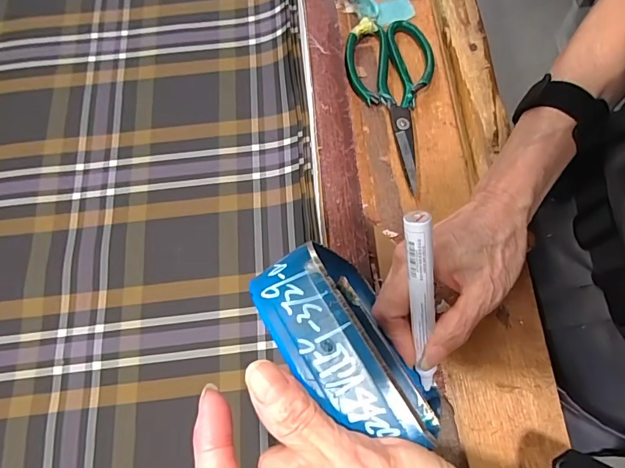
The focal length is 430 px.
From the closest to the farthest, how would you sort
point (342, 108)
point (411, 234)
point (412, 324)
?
point (411, 234) < point (412, 324) < point (342, 108)

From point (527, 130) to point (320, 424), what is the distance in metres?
0.24

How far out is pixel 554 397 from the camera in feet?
0.99

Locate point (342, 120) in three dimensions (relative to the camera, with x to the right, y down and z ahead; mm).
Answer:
(27, -99, 372)

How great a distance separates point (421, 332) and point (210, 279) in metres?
0.17

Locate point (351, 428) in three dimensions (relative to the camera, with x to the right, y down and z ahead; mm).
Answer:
(16, 78, 171)

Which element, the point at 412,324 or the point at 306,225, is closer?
the point at 412,324

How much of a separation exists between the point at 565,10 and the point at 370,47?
1.36 m

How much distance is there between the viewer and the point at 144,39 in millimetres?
414

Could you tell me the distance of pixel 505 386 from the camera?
1.013 ft

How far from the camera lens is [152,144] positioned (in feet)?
1.24

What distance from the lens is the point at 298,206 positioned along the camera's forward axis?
1.116 feet

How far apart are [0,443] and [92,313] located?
0.327 ft

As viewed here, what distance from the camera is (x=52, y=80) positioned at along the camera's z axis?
16.20 inches

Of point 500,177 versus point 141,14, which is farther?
point 141,14

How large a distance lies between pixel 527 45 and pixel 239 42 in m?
1.36

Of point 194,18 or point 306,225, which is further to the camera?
point 194,18

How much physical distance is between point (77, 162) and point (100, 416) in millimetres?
202

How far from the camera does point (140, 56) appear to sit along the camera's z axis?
41.0 centimetres

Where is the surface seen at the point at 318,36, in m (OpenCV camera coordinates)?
(0.007, -0.183, 0.398)

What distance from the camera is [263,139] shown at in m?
0.37

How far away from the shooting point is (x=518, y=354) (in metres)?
0.31

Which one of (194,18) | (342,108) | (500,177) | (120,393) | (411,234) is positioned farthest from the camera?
(194,18)
